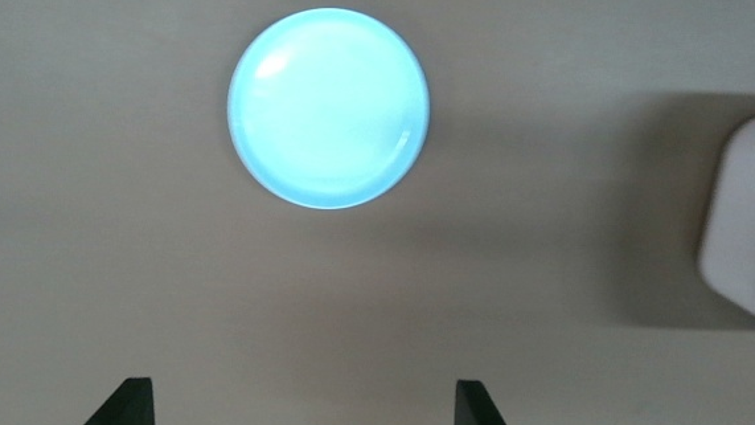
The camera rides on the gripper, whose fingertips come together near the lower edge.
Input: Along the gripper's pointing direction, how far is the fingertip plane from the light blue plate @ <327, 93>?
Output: ~0.339 metres
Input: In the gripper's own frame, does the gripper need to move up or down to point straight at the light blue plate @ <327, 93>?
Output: up
